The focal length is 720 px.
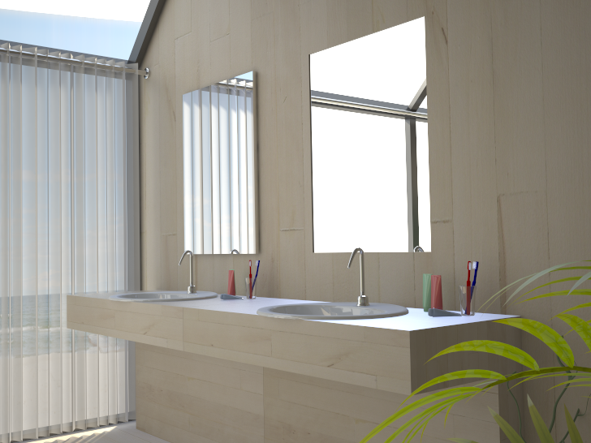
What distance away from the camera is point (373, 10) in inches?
111

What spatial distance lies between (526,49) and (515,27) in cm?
9

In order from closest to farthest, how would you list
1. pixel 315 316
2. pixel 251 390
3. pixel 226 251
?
pixel 315 316 → pixel 251 390 → pixel 226 251

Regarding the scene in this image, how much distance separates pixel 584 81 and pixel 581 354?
0.82 metres

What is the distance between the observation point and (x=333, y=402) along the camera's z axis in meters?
2.79

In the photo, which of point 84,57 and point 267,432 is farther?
point 84,57

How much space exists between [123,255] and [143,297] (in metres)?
0.53

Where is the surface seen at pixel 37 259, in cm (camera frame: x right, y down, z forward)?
(-136, 20, 379)

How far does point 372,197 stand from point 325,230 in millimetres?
308

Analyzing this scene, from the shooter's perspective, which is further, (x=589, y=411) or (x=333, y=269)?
(x=333, y=269)

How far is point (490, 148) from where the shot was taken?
94.5 inches

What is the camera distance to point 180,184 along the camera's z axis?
3964mm

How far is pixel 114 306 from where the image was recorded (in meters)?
3.38

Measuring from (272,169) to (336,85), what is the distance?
21.2 inches

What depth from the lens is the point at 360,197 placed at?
2883mm

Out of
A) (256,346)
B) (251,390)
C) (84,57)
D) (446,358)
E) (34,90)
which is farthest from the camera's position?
(84,57)

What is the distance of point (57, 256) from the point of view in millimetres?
3885

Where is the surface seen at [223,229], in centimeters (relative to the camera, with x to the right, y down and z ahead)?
(-36, 4, 359)

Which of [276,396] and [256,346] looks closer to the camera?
[256,346]

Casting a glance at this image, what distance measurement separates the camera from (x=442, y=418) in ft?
7.81

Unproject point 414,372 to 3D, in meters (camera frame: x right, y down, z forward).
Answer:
(0.33, 0.41, 1.98)

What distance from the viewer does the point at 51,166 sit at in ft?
12.9

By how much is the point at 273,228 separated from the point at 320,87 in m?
0.69
